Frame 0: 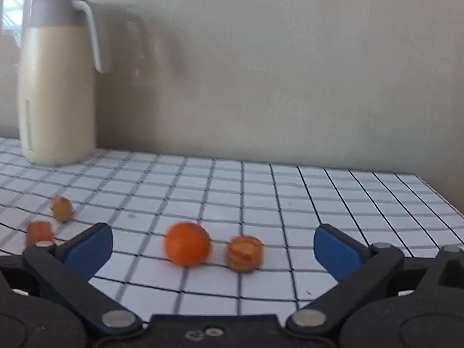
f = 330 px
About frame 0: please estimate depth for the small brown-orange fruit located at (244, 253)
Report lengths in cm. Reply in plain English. 27.5 centimeters, roughly.
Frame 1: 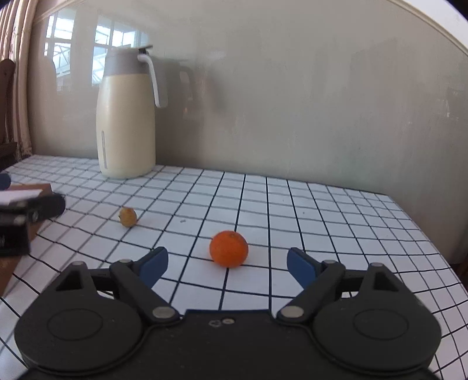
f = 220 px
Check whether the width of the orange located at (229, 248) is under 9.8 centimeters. yep
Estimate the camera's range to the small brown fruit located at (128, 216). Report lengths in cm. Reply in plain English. I'd say 27.8 centimeters.
